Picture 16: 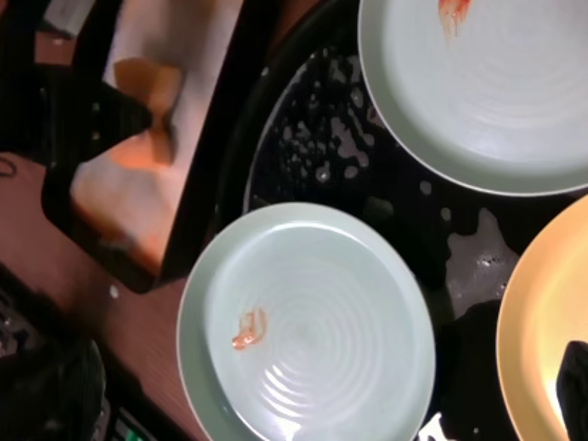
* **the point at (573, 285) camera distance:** 9.1 in
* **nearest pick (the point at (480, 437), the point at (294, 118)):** The point at (480, 437)
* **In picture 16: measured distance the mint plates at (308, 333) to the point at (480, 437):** 4.8 in
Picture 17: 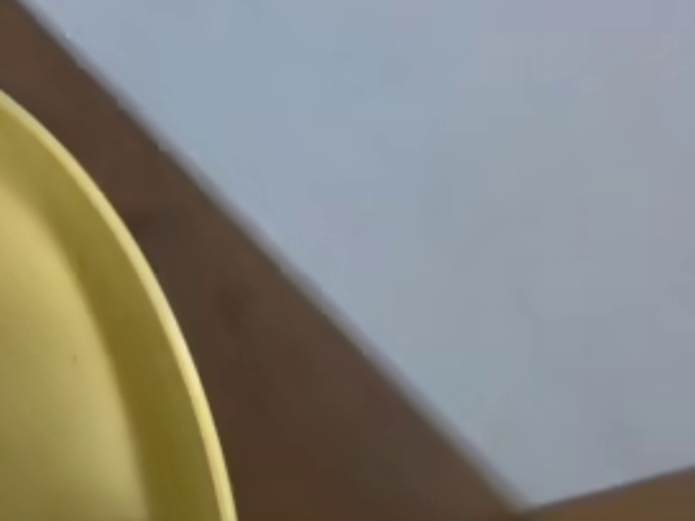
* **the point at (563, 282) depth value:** 26.1 in
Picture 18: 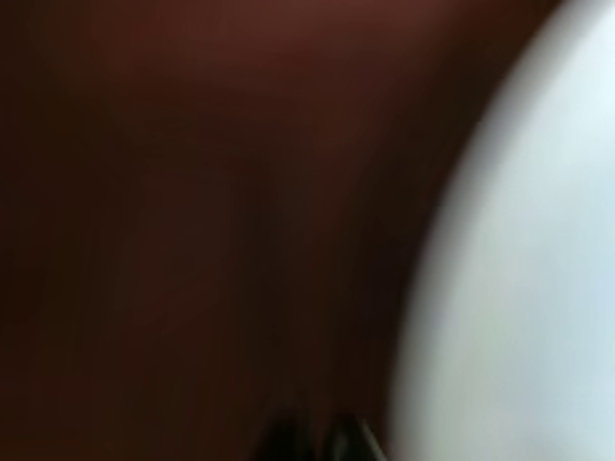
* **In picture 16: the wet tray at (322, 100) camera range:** 12.7 in
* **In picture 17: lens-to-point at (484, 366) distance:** 28.9 in
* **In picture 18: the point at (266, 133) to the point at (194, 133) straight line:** 0.5 in
